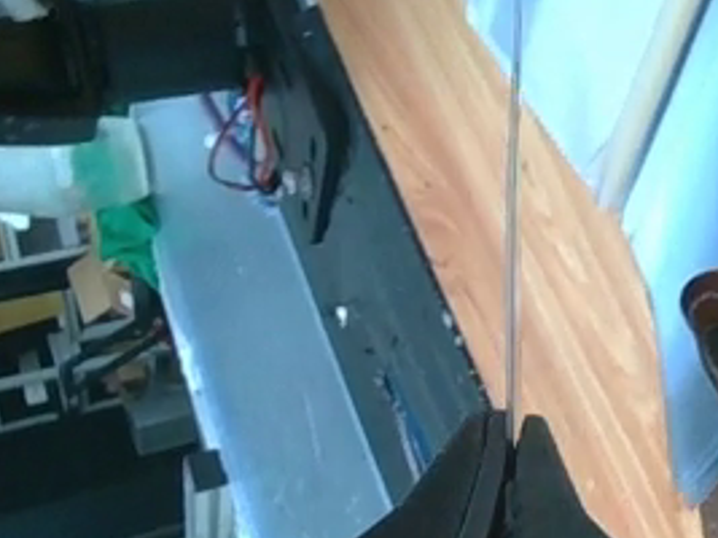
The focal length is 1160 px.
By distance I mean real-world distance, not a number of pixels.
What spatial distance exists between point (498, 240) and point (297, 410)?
0.296 meters

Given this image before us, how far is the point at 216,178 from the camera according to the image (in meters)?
0.647

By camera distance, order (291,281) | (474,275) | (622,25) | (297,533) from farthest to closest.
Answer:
(297,533) > (291,281) > (474,275) > (622,25)

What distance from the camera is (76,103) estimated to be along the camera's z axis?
1.447 ft

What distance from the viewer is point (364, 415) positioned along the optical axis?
0.450 metres

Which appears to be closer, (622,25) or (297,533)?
(622,25)

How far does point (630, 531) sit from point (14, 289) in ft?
15.208

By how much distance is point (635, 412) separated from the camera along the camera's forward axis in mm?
249

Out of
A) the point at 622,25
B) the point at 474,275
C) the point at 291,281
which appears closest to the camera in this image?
the point at 622,25

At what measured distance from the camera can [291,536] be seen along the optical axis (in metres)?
0.666

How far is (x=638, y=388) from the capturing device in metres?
0.245

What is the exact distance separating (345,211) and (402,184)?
0.201ft

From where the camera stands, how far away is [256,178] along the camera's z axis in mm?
512

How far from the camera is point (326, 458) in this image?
53.3cm

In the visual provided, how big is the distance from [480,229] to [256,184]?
8.24 inches

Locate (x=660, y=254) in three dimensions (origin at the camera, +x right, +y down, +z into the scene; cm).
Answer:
(5.2, -0.3, 19.5)

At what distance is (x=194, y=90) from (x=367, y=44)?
0.389 ft

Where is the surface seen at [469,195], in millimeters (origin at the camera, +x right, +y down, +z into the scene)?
(31, -20, 317)

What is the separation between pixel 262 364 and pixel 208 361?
0.641 feet

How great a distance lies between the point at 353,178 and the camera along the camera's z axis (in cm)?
41.4

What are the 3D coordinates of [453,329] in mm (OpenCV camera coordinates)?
(29, 18, 350)

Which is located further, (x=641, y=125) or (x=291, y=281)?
(x=291, y=281)

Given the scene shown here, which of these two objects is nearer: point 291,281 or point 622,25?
point 622,25
